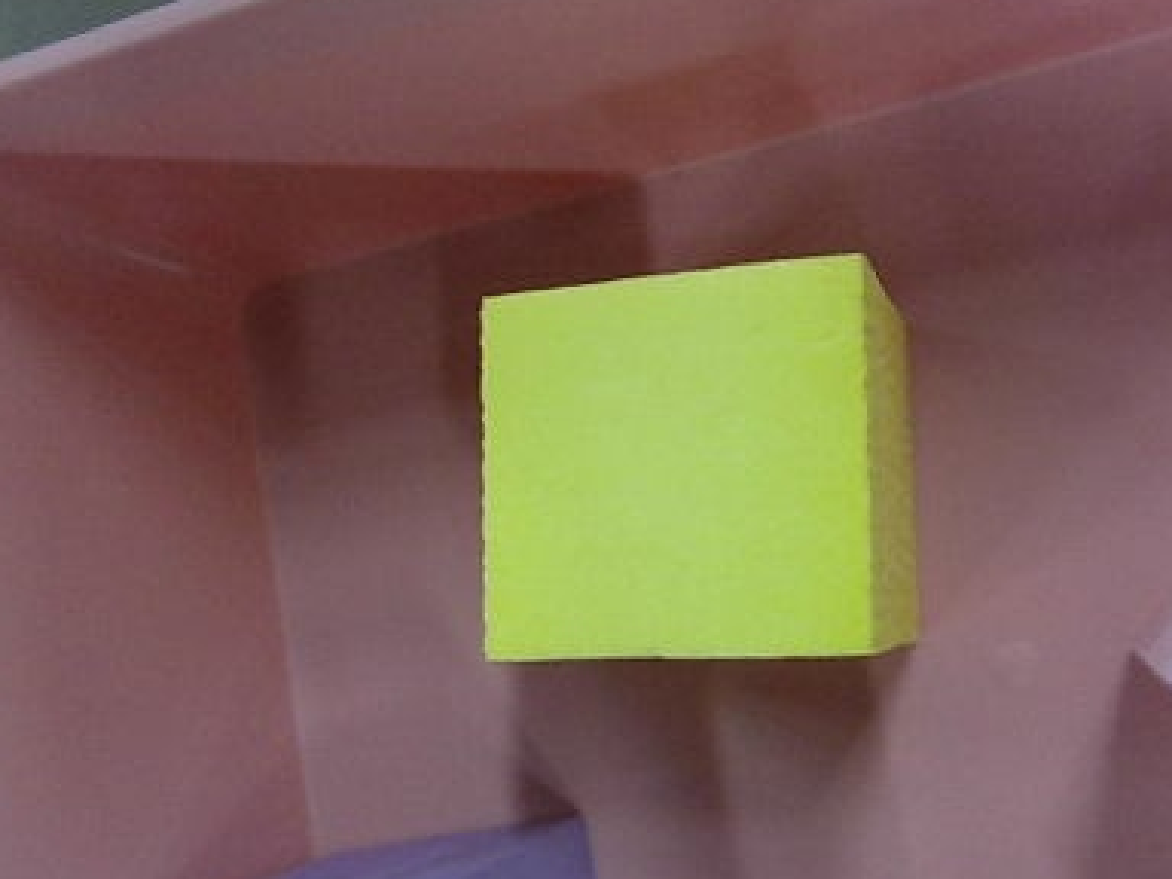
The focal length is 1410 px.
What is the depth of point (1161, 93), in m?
0.260
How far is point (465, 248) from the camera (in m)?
0.299
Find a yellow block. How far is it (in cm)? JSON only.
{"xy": [697, 434], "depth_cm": 22.0}
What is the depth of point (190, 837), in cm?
27.2
